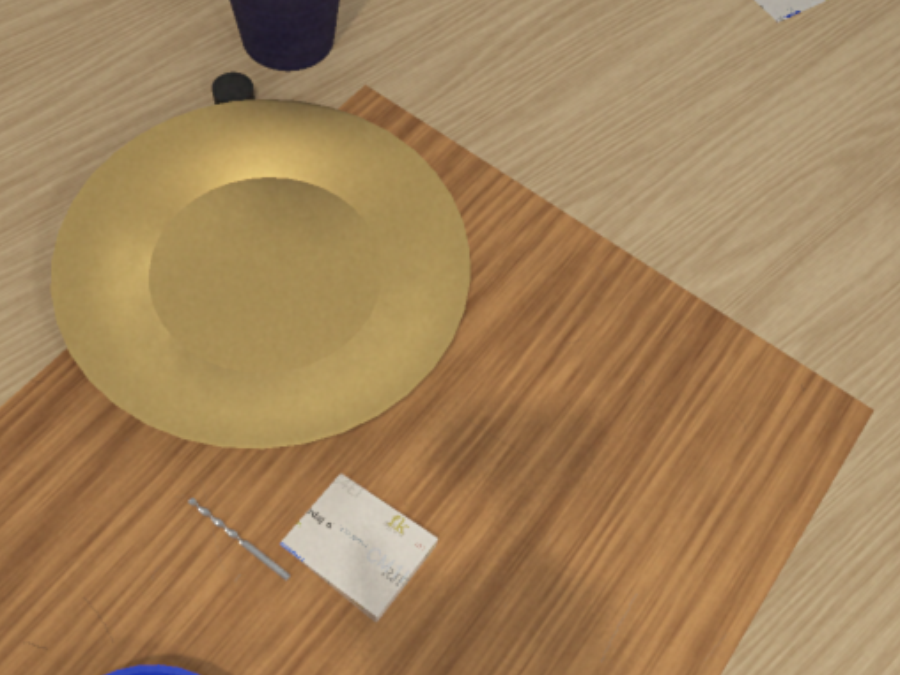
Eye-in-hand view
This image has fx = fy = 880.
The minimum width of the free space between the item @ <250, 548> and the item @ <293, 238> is 3 centimetres.
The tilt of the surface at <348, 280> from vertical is 90 degrees.
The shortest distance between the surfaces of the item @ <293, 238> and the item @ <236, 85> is 1 centimetre.
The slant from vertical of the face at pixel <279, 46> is 7 degrees.
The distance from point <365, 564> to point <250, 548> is 6 centimetres.
